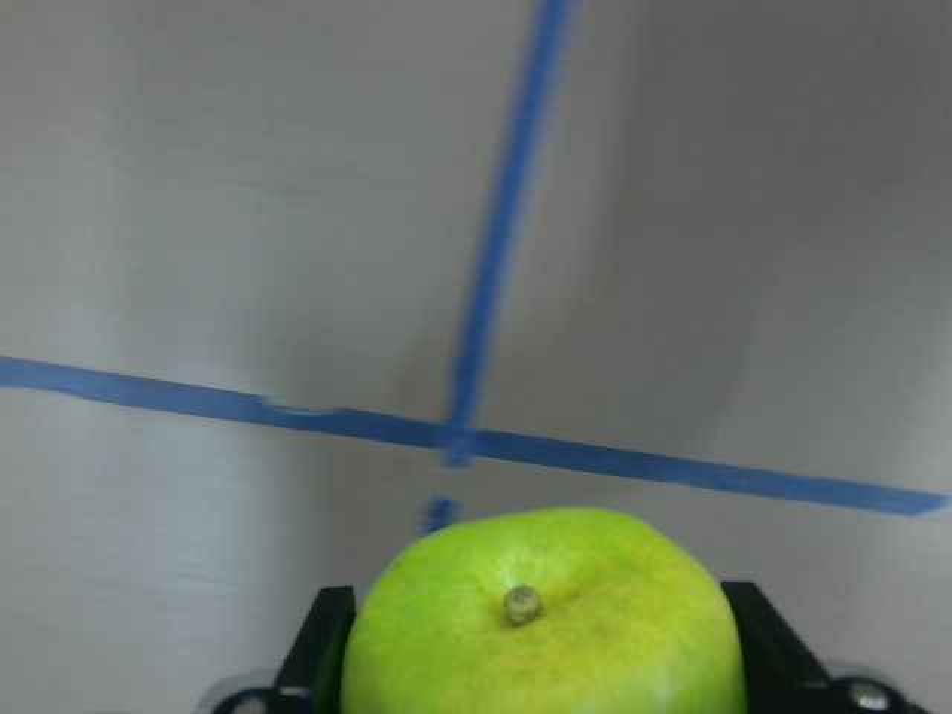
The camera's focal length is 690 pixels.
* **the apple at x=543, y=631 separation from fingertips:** 3.7 centimetres.
